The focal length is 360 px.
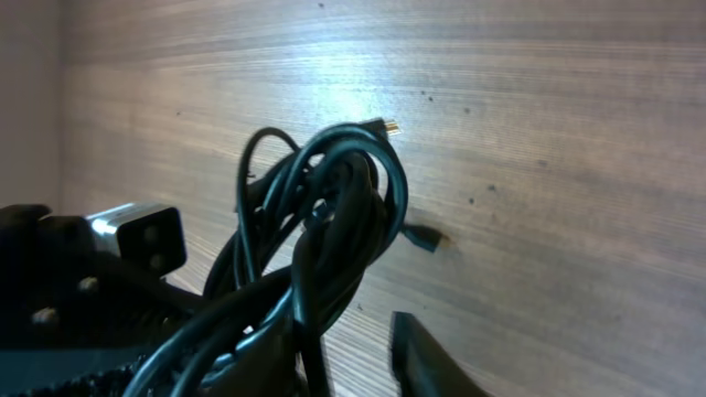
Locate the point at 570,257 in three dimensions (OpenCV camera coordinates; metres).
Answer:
(0.172, 0.047, 0.276)

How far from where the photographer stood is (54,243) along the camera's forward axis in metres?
0.15

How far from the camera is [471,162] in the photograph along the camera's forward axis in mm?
309

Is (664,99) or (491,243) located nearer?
(664,99)

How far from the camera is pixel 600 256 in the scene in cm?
26.6

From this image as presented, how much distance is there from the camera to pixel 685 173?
0.783ft

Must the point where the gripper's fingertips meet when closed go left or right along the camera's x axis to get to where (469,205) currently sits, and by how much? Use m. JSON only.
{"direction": "right", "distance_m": 0.105}

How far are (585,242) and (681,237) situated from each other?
55 mm

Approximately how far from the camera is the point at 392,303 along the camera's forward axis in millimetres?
359

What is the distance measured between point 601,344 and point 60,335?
1.094 feet

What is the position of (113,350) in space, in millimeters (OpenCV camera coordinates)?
(-79, 51, 119)

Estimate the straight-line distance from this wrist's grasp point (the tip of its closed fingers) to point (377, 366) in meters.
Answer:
0.31

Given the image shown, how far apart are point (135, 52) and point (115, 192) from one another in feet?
0.78

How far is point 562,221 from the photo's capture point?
0.28m

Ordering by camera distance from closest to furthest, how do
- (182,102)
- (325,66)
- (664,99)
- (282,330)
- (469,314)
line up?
(282,330) < (664,99) < (469,314) < (325,66) < (182,102)

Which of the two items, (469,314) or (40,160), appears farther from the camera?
(40,160)

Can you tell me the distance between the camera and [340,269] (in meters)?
0.13

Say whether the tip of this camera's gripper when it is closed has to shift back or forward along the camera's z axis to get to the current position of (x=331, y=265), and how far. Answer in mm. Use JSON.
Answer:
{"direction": "forward", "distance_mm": 36}

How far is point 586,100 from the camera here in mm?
264

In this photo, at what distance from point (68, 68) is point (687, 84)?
2.901 ft

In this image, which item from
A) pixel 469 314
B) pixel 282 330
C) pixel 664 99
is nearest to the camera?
pixel 282 330

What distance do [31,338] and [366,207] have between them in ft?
0.39

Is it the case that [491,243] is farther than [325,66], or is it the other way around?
[325,66]

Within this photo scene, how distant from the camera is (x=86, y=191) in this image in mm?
670

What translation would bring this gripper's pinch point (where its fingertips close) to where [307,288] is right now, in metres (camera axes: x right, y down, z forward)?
(-0.012, -0.008, 0.010)

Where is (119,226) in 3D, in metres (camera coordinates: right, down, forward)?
(-0.124, 0.016, 0.191)

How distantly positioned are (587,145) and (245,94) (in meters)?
0.36
